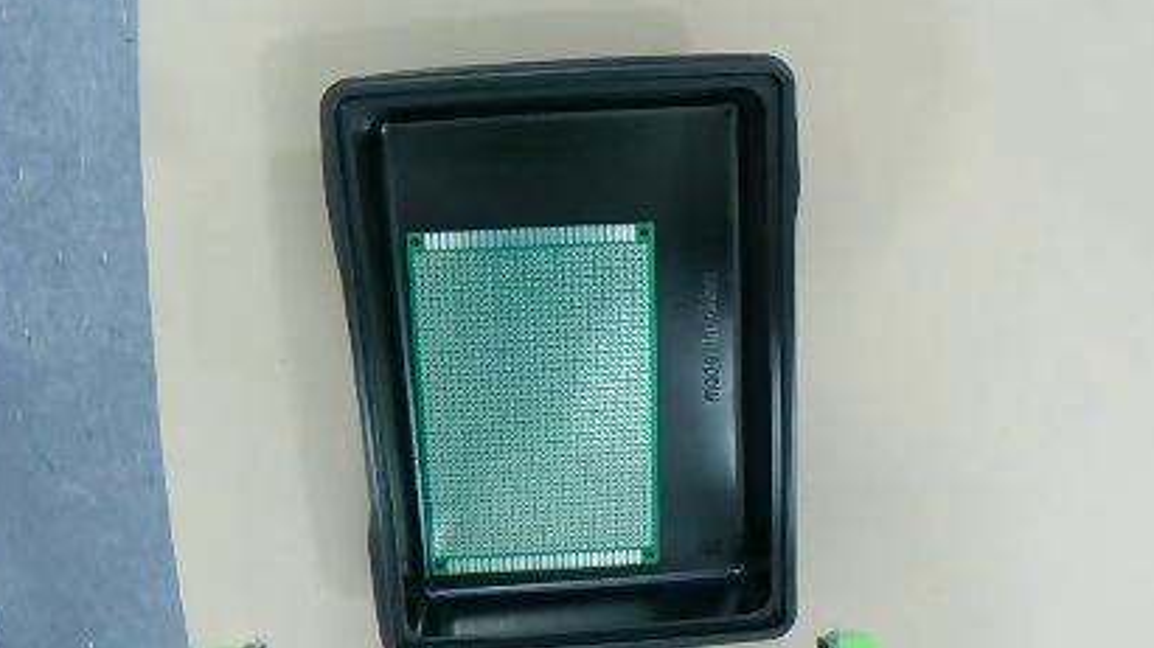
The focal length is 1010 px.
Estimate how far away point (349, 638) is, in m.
0.352
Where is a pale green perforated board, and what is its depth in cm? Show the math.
Pixel: (534, 321)
Opposite edges: (530, 230), (541, 569)
Apparent size = √((541 − 530)² + (569 − 230)²) = 339 px
Actual size ≈ 11.7 cm
Depth = focal length × actual size / apparent size = 1010 × 11.7 / 339 = 34.9 cm
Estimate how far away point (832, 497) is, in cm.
34.8
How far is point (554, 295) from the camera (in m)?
0.323
